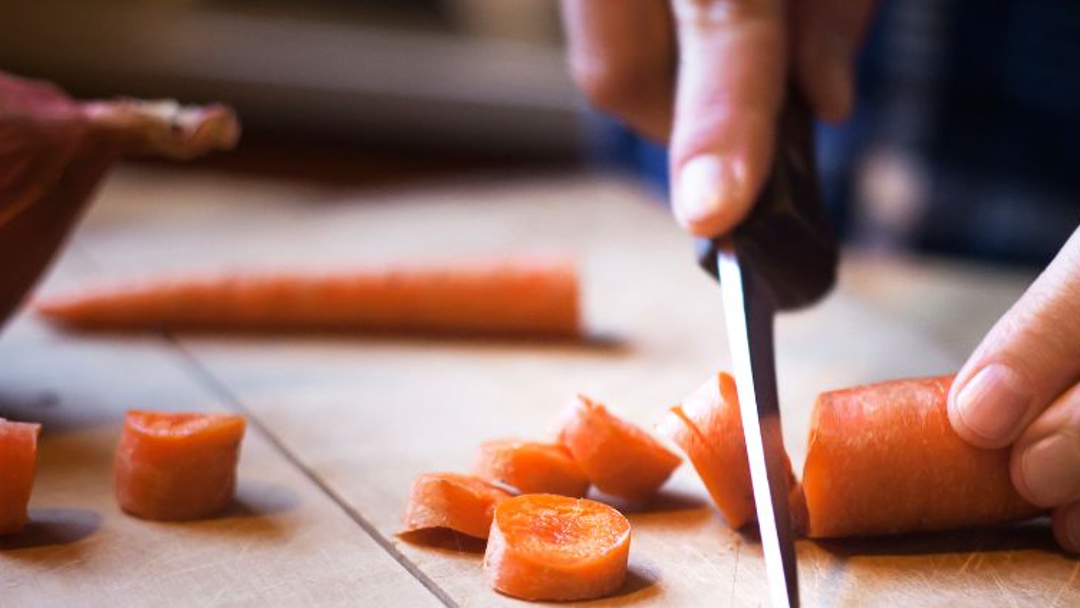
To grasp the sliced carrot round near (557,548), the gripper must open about 27 mm.
